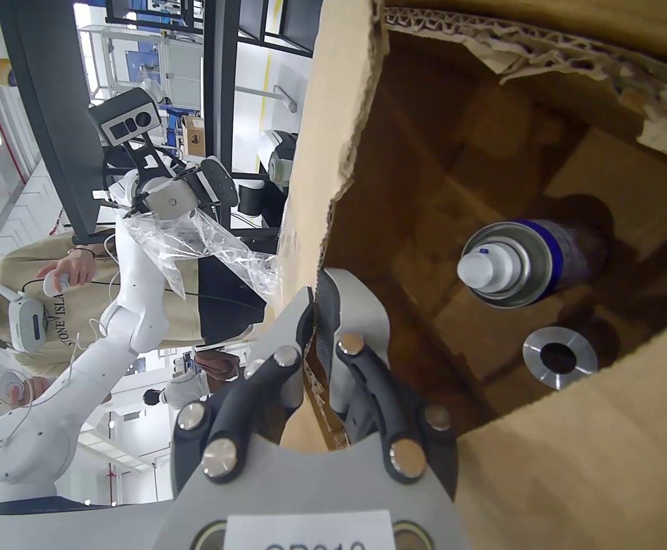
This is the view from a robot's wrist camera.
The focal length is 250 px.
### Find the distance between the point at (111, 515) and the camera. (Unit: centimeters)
34.6 cm

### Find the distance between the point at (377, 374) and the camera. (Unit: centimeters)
7.2 cm

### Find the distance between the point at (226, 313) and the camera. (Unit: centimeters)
80.5 cm

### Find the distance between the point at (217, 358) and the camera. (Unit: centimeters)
114.6 cm

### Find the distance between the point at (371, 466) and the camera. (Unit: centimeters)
5.8 cm

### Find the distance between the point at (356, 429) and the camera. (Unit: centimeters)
7.6 cm

